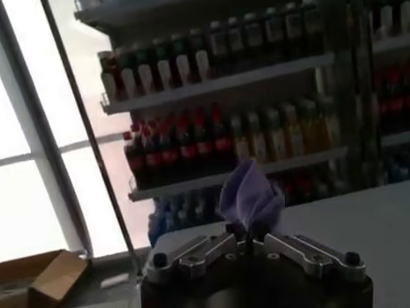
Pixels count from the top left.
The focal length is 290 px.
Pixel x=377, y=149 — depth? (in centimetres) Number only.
97.3
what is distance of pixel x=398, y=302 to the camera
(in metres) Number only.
0.337
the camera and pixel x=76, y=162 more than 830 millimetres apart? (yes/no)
yes
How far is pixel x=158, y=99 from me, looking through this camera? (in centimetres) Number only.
114.2
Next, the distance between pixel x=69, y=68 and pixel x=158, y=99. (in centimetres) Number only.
31.4
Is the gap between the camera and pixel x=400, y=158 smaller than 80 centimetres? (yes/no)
no
